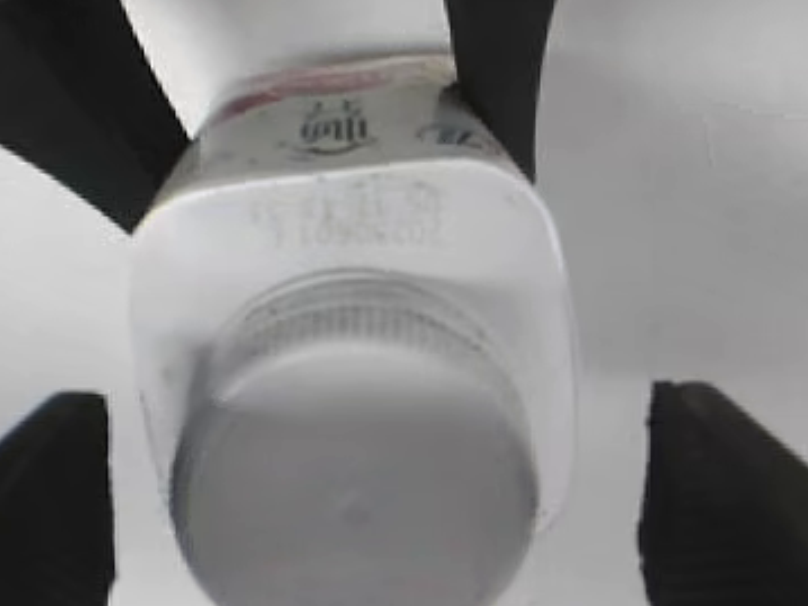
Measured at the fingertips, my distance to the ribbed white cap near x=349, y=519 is 9 mm.
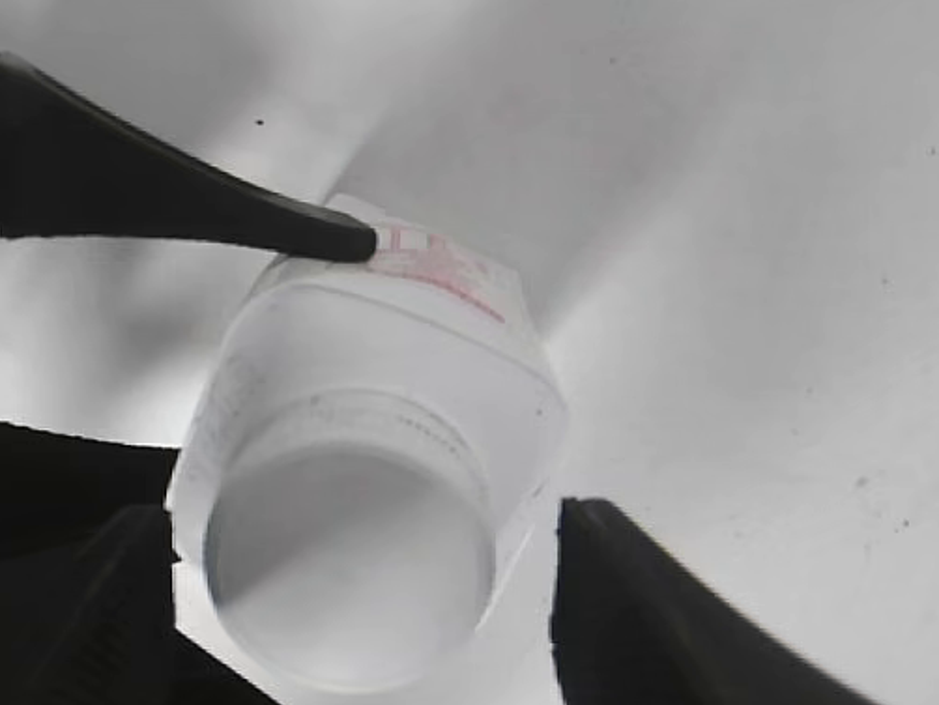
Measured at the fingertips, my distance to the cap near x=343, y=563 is 6 mm.
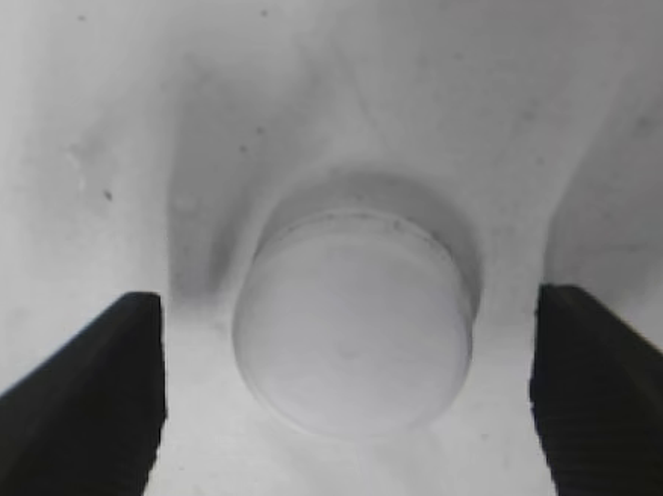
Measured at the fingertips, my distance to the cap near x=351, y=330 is 7 mm.
